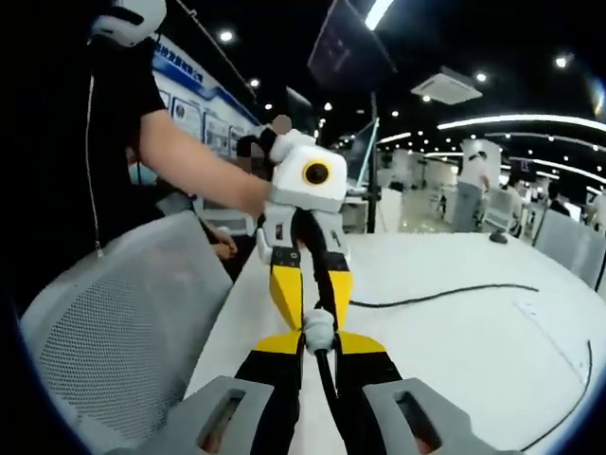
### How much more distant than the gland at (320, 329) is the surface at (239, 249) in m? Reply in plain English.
0.916 m farther.

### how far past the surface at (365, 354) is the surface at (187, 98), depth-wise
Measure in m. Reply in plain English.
Looks like 1.602 m.

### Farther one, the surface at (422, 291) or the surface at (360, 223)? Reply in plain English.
the surface at (360, 223)

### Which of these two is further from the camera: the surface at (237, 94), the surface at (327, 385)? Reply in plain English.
The surface at (237, 94) is deeper.

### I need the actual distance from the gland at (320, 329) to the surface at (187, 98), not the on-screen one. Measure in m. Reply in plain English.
About 2.778 m apart.

